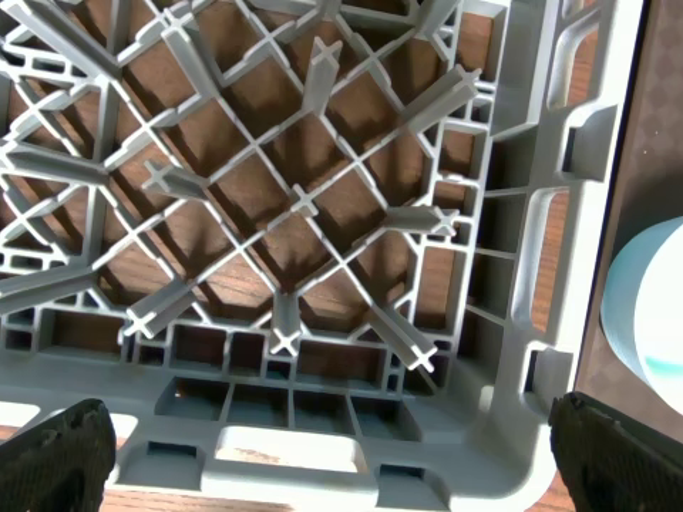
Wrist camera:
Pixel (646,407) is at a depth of 294 millimeters.
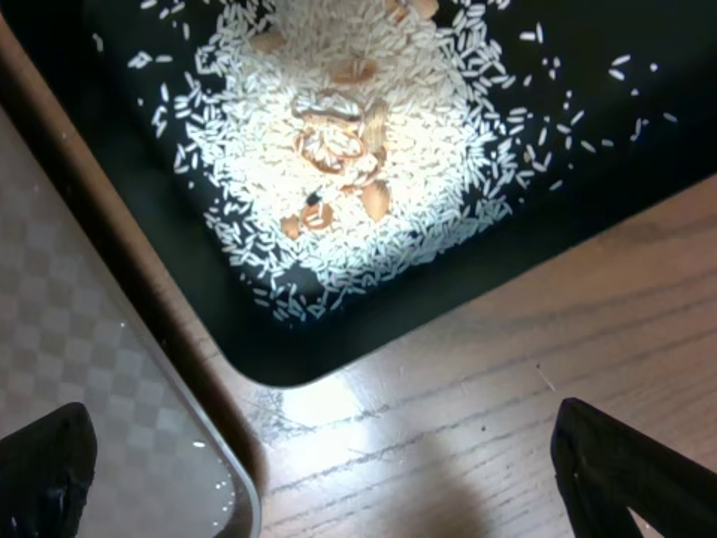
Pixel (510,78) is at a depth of 200 millimeters.
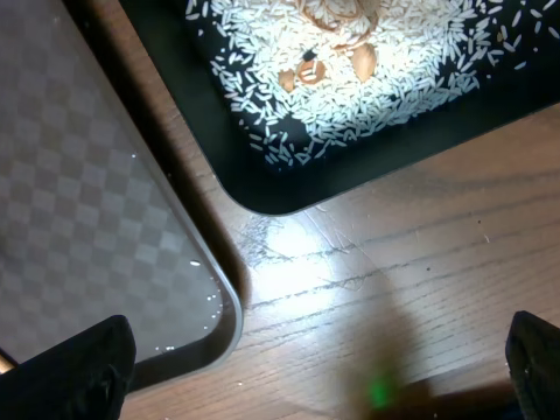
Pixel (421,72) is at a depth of 178 millimeters.
